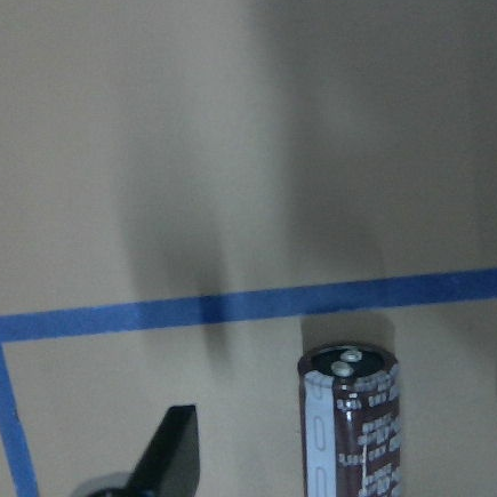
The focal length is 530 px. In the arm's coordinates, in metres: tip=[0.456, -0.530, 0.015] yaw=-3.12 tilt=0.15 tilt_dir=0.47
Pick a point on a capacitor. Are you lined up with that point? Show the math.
Capacitor: pixel (350, 387)
Where the gripper would land: (354, 414)
Offset right in the image ≈ -0.001 m
Offset up in the image ≈ 0.015 m
Image right, in the arm's axes = (cos(yaw), sin(yaw)) = (cos(-3.12), sin(-3.12)) = (-1.000, -0.022)
Image up, in the arm's axes = (-sin(yaw), cos(yaw)) = (0.022, -1.000)
Move = offset right · image right + offset up · image up = -0.001 · (-1.000, -0.022) + 0.015 · (0.022, -1.000) = (0.001, -0.015) m
New position = tip + move = (0.456, -0.530) + (0.001, -0.015) = (0.457, -0.545) m
Distance to move = √(0.001² + (-0.015)²) = 0.015 m
Lined up (within 0.02 m)? 0.015 < 0.02, so yes
